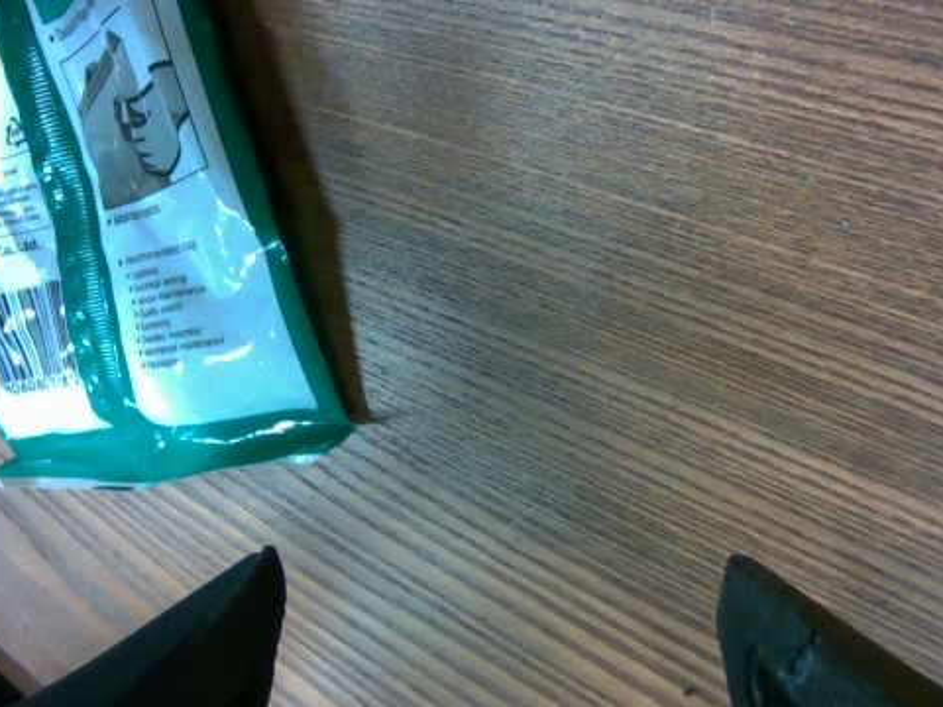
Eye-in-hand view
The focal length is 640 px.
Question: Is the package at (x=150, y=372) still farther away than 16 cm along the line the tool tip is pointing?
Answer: No.

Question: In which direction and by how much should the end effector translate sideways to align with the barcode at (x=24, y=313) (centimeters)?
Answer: 14.2 cm left.

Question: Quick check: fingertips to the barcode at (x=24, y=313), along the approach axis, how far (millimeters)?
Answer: About 103 mm.

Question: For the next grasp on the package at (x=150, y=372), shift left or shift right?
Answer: Left.

